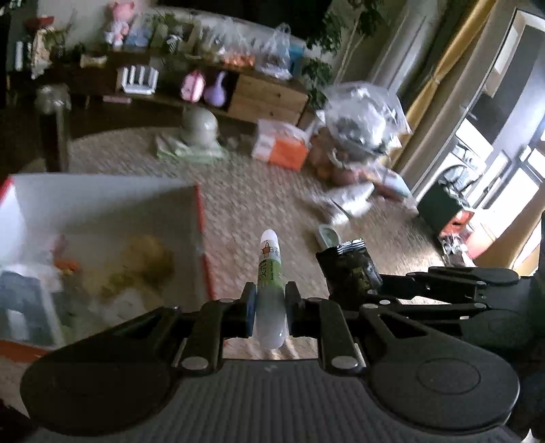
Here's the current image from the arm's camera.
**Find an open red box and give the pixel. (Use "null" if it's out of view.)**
[200, 239]

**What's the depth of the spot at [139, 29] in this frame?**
Approximately 127.7 centimetres.

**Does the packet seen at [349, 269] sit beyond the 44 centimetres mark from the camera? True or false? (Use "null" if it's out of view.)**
False.

